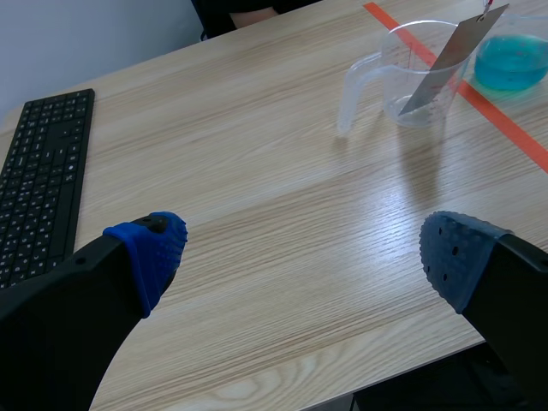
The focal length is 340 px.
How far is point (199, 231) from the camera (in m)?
0.375
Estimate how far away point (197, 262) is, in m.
0.353
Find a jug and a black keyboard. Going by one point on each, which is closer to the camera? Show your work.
Jug: pixel (412, 46), depth ≈ 38.5 cm
Black keyboard: pixel (43, 171), depth ≈ 46.1 cm
Depths: 38.5 < 46.1
Answer: jug
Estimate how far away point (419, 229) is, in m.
0.326
